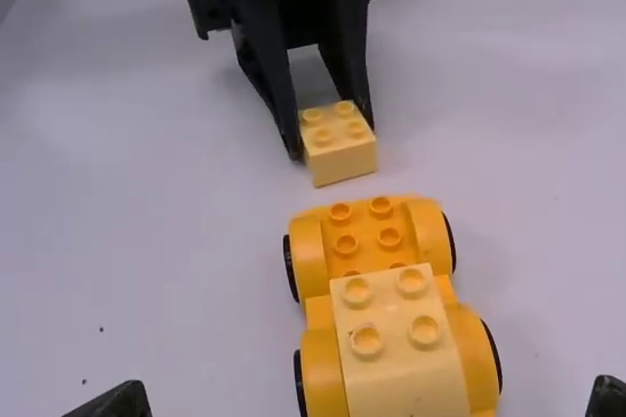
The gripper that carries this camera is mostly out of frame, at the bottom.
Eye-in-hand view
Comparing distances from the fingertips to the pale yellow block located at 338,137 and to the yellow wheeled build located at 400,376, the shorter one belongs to the yellow wheeled build.
